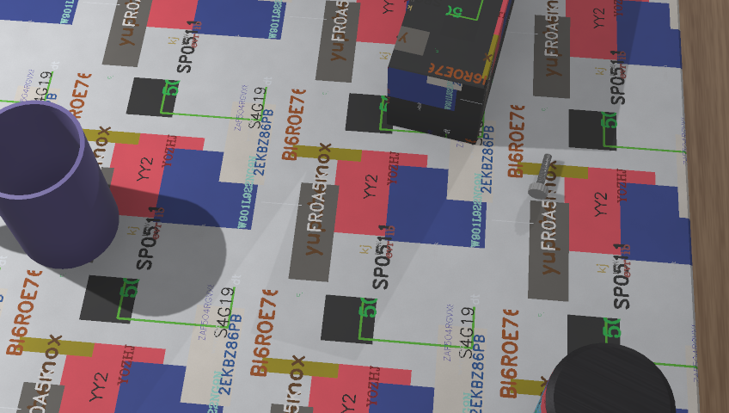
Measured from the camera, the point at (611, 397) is 614 millimeters away.
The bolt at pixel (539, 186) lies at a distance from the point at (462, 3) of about 144 millimeters.
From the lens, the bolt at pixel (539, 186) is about 786 millimeters away.
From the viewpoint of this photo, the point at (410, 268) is 772 millimeters away.
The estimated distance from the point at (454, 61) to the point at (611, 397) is 268 millimeters.
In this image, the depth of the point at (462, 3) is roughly 783 millimeters.
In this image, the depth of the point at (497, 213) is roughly 792 millimeters.
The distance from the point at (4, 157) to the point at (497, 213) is 350 millimeters.
